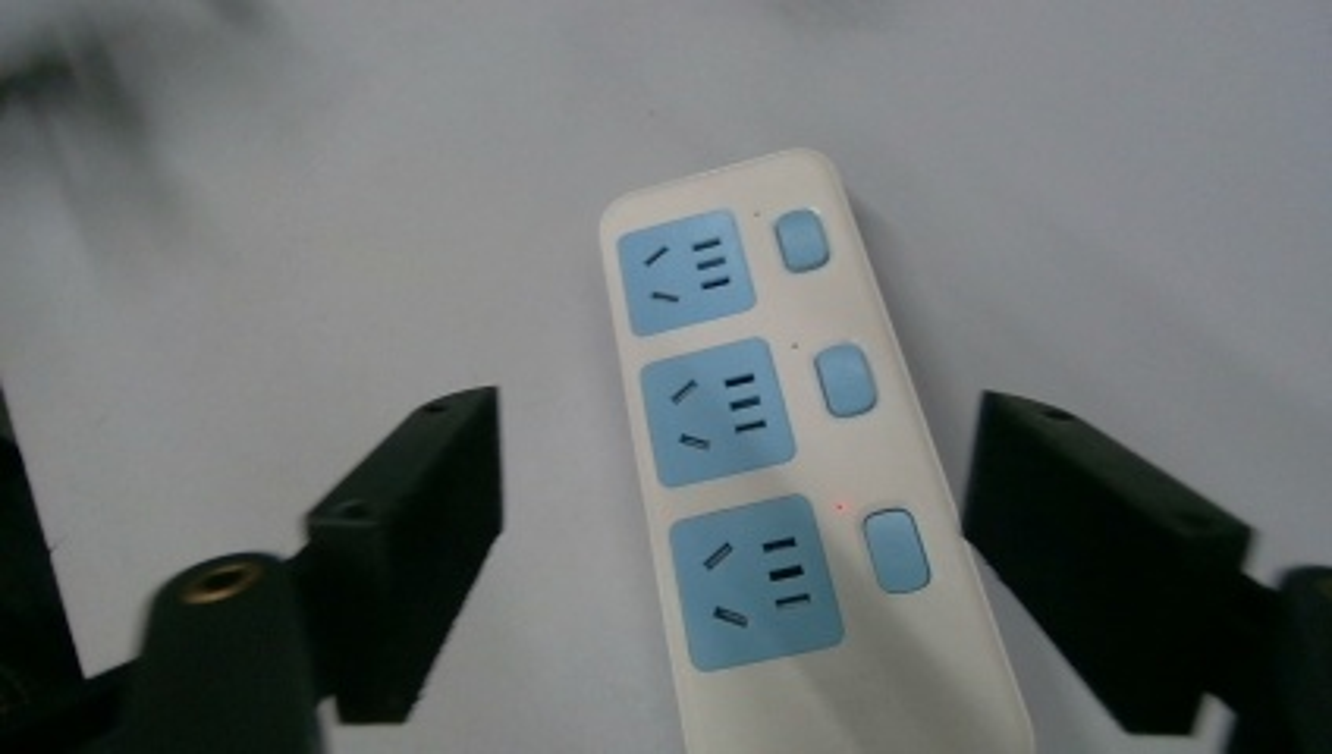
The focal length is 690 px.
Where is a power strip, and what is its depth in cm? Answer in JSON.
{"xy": [802, 472], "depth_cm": 16.1}
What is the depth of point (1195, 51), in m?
0.213
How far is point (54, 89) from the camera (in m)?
0.333
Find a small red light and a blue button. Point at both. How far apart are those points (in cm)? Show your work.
Small red light: pixel (843, 507), depth ~ 15.6 cm
Blue button: pixel (846, 378), depth ~ 16.7 cm
Gap in the image plane ~ 3.0 cm
Depth gap = 16.7 - 15.6 = 1.1 cm
Distance = sqrt(gap in the image plane**2 + depth gap**2) = sqrt(3.0**2 + 1.1**2) = 3.2 cm
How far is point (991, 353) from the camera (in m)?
0.192
